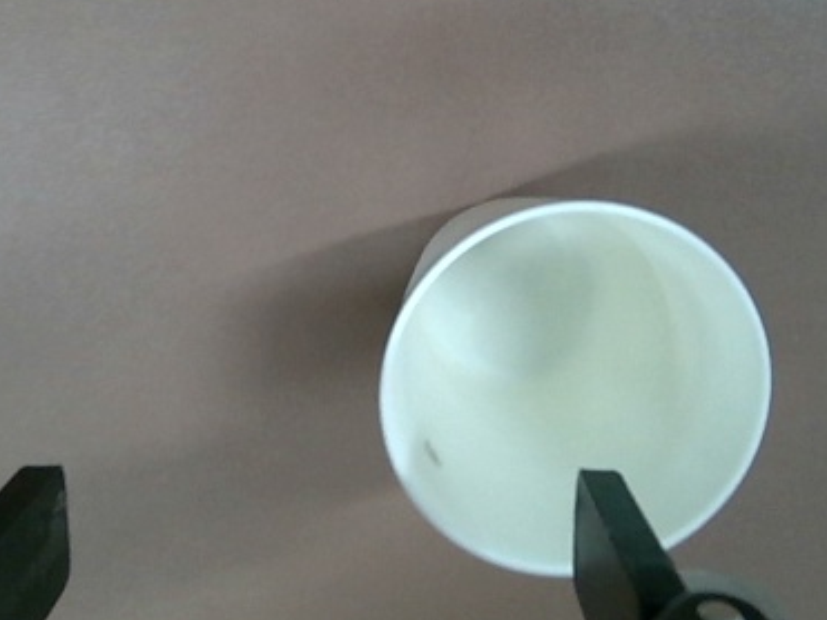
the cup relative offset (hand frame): right 68 mm; up 12 mm; forward 88 mm
